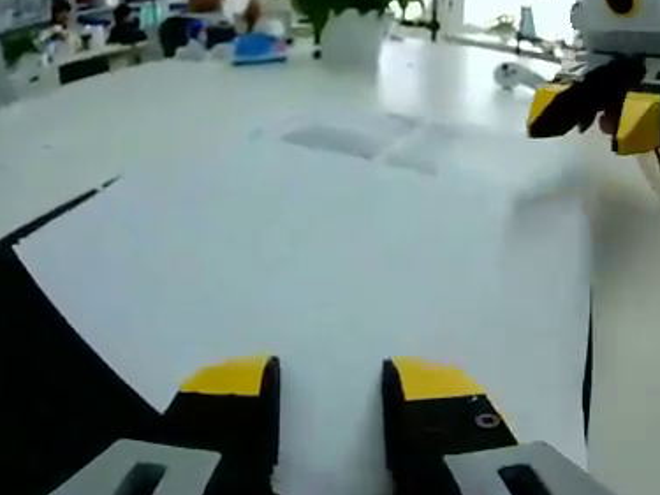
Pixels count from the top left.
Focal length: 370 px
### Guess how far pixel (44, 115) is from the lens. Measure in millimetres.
458 millimetres.

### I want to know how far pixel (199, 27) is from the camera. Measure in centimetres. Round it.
92 centimetres.

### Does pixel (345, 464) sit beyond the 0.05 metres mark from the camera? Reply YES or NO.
YES.

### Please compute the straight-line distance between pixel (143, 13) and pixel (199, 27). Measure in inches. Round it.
136 inches.

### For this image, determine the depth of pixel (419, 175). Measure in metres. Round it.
0.26 metres.

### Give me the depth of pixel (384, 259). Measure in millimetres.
180 millimetres.

